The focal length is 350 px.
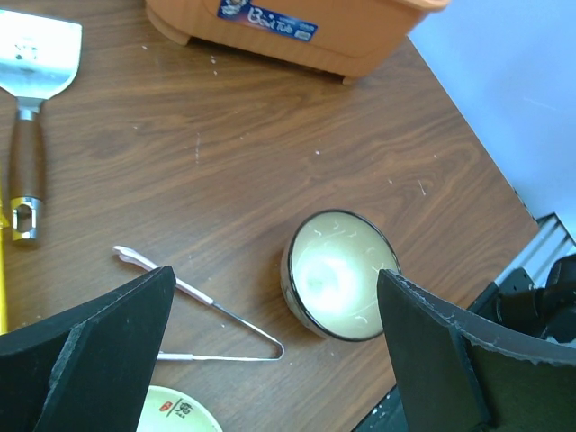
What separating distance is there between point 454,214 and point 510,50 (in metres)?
0.335

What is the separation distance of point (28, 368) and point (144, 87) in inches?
15.39

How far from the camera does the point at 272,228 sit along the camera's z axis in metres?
0.396

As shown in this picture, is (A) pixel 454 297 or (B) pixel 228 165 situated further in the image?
(A) pixel 454 297

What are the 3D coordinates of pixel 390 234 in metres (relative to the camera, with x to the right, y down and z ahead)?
(0.129, 0.021, 0.471)

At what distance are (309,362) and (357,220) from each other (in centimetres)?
15.4

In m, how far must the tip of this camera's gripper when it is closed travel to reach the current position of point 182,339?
0.207

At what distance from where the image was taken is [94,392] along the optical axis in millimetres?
88

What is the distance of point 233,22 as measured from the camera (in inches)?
15.85

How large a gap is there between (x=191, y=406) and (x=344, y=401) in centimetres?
16.0

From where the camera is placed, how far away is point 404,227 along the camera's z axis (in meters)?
0.488

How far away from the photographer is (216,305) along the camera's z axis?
0.331 m

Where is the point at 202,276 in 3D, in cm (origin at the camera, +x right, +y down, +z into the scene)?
(-8.9, 5.6, 34.2)

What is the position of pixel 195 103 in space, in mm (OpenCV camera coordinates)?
(-116, -136, 415)

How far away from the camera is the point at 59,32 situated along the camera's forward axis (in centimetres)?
34.0

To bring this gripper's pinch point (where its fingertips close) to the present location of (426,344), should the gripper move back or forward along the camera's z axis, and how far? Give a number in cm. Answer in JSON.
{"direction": "back", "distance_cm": 5.2}

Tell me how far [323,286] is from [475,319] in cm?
29.9

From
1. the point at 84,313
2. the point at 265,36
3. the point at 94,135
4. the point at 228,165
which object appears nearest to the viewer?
the point at 84,313

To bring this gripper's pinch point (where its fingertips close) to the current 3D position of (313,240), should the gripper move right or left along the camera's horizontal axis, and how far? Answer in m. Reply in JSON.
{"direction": "right", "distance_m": 0.029}

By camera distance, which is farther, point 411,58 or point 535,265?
point 411,58

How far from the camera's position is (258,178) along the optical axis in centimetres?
41.3

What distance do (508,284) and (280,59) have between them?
0.477 m

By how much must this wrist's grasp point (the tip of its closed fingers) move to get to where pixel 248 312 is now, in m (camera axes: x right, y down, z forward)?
(-0.036, 0.069, 0.200)

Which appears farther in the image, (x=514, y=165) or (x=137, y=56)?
(x=514, y=165)

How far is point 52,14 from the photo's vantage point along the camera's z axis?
378 millimetres

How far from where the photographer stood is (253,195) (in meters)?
0.401

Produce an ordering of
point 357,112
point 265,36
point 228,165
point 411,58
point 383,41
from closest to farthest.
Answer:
point 228,165, point 265,36, point 383,41, point 357,112, point 411,58
